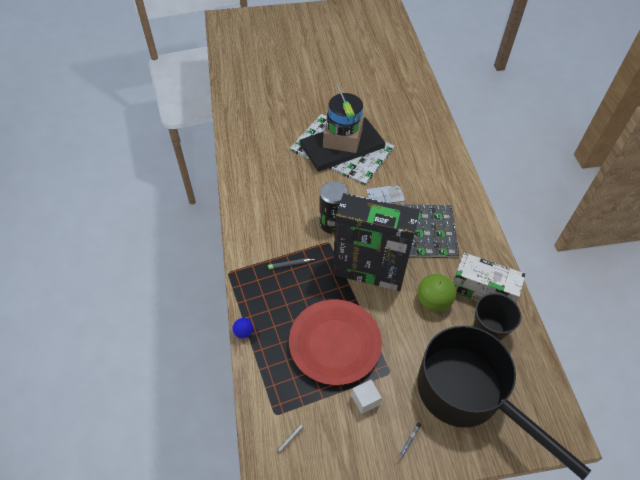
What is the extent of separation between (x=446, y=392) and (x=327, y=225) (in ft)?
1.487

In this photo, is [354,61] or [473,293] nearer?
[473,293]

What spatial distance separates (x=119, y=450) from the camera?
1.801 metres

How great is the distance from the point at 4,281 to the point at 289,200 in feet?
4.589

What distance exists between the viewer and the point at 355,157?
57.58 inches

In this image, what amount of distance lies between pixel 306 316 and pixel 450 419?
0.352 meters

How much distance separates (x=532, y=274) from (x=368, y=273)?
122.2 centimetres

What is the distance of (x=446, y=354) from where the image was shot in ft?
3.787

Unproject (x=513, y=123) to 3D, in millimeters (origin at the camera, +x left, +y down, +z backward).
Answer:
(-930, -560, -2702)

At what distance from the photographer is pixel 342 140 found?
4.669 ft

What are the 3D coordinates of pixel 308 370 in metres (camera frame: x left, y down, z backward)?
(0.023, 0.260, -1.119)

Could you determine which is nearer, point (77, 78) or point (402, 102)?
point (402, 102)

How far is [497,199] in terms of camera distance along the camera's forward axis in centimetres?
242.4

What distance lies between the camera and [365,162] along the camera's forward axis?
1.459 metres

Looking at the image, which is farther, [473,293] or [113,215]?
[113,215]

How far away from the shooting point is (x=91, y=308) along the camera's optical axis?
209.9 centimetres

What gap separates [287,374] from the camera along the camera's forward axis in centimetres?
113.0
